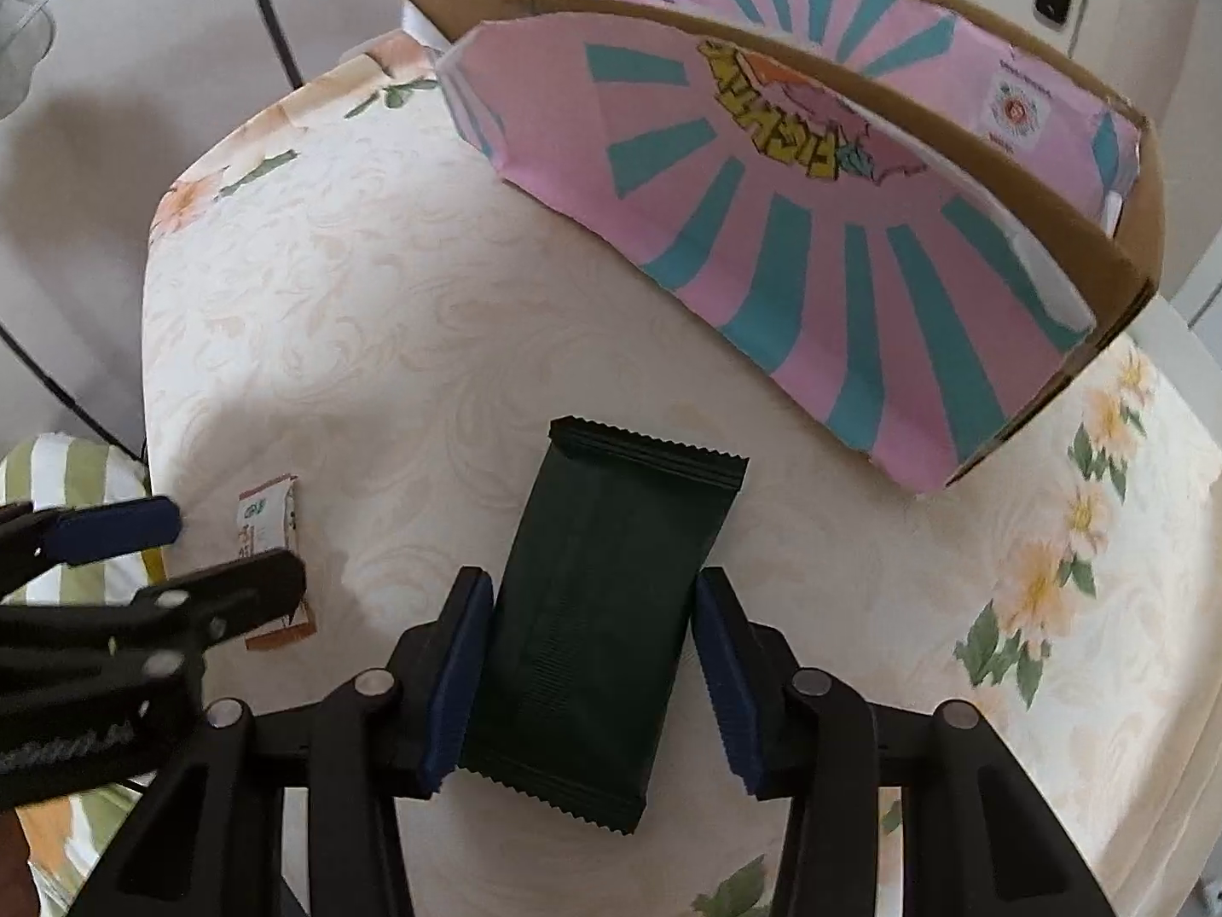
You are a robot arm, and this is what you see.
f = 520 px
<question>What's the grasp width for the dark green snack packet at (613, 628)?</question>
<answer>Approximately 43mm.</answer>
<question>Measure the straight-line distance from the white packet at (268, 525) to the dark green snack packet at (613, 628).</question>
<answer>Approximately 116mm.</answer>
